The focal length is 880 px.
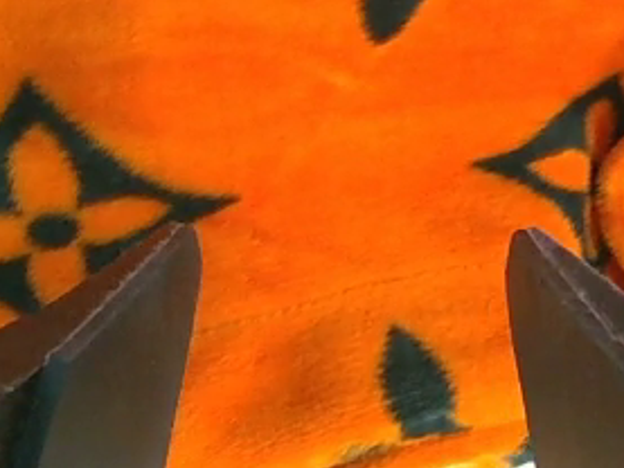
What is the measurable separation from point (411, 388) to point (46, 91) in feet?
0.332

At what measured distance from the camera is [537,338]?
0.128 m

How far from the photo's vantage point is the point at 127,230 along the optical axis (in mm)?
202

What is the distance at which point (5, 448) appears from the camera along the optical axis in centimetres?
7.7

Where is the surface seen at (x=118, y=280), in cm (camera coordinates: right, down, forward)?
(-2.5, 0.6, 11.9)

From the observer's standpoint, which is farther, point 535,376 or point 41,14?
point 41,14

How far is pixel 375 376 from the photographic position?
19.3cm

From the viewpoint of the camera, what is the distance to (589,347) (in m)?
0.098

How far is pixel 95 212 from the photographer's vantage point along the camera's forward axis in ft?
0.661

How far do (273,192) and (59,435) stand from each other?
0.367 feet

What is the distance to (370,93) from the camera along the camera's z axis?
19.7 centimetres

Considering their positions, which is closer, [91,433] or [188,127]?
[91,433]

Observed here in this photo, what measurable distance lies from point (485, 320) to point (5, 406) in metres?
0.135

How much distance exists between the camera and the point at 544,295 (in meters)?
0.122

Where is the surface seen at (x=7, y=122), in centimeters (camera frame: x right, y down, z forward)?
(-6.6, -2.5, 19.3)

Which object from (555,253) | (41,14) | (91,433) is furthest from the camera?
(41,14)

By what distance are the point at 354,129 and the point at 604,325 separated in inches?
4.18

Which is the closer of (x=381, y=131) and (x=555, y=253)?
(x=555, y=253)

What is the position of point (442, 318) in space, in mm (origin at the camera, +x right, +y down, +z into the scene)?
(29, 18, 196)

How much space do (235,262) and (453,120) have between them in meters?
0.059

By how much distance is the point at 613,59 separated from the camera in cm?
20.7

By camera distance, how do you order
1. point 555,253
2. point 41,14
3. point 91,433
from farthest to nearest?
1. point 41,14
2. point 555,253
3. point 91,433

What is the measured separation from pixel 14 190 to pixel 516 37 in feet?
0.390
